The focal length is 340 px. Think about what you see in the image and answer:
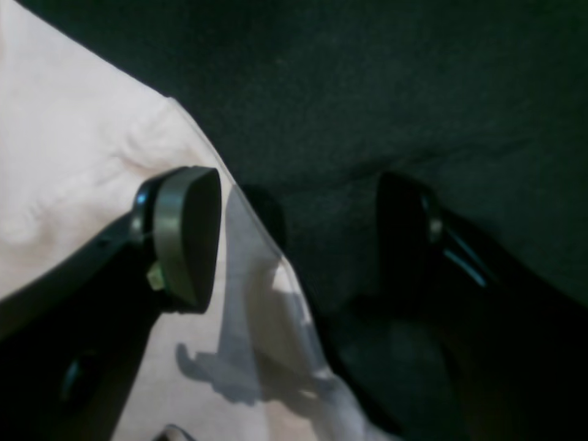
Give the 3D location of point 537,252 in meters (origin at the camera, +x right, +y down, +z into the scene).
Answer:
(0.086, 0.011, 0.119)

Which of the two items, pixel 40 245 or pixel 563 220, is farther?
pixel 40 245

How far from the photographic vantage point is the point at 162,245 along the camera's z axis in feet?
0.26

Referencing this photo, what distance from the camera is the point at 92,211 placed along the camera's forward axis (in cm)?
15.3

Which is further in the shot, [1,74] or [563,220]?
[1,74]

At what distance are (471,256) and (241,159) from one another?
3.83 inches

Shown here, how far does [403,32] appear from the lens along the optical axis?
0.12 metres

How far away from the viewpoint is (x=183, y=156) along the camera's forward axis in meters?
0.14

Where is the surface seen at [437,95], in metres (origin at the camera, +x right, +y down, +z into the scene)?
(0.053, -0.046, 0.123)

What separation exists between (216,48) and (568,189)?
0.14 meters

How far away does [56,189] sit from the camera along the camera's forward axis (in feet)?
0.51

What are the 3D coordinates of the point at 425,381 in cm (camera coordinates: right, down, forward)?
(5.1, 6.3, 13.0)

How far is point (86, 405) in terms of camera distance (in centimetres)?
6.4

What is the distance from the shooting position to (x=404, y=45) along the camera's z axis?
4.88 inches

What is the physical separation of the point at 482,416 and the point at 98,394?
3.04 inches

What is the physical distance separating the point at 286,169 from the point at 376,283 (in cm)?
5.8

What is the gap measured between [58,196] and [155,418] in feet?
0.37

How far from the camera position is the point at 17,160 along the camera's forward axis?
16.3cm

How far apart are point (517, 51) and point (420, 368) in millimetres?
121

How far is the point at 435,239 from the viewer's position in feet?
0.26
